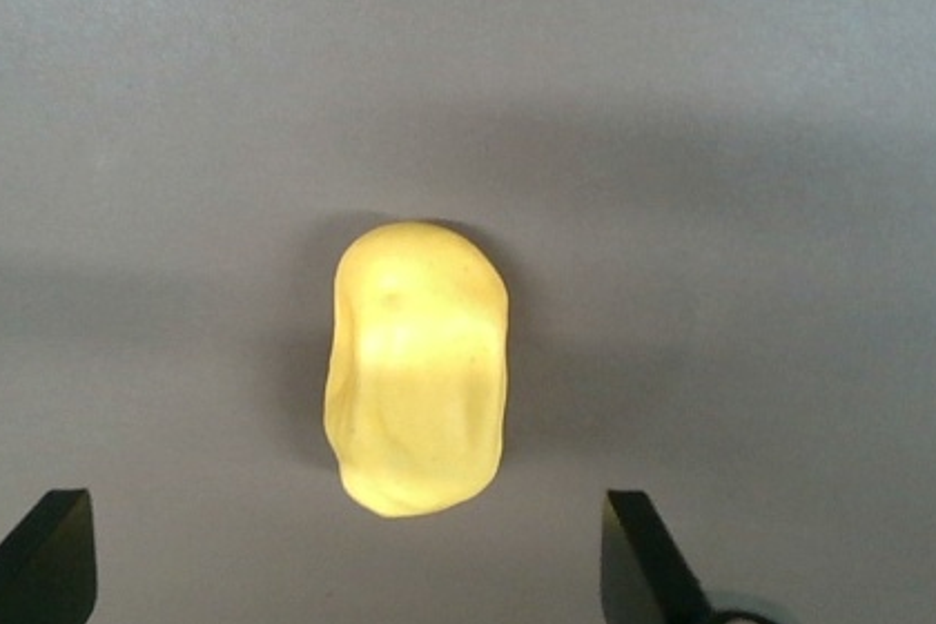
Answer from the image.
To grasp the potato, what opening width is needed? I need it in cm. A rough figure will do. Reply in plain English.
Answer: 5 centimeters or so.
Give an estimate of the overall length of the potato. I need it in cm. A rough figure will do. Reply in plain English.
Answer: Somewhere around 9 centimeters.
